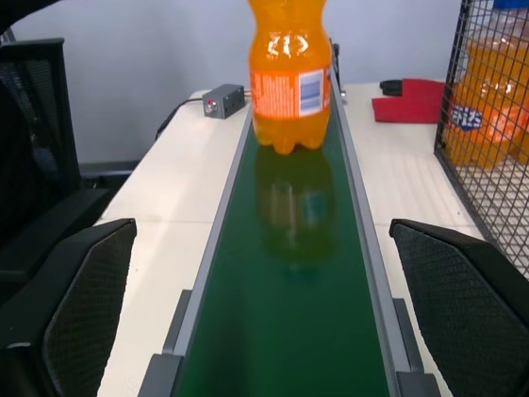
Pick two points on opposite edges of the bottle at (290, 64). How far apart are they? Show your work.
Actual size ~ 6.1 cm
Opposite edges: (249, 66), (330, 63)
Apparent size = sqrt((330 - 249)**2 + (66 - 63)**2) = 81 px
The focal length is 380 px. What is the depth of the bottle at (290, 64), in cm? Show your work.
Distance = focal length * actual size / apparent size = 380 * 6.1 / 81 = 28.6 cm
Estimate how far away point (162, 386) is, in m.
0.144
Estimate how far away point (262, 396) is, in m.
0.136
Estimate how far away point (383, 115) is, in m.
0.500
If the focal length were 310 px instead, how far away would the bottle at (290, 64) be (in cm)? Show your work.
Distance = focal length * actual size / apparent size = 310 * 6.1 / 81 = 23.3 cm
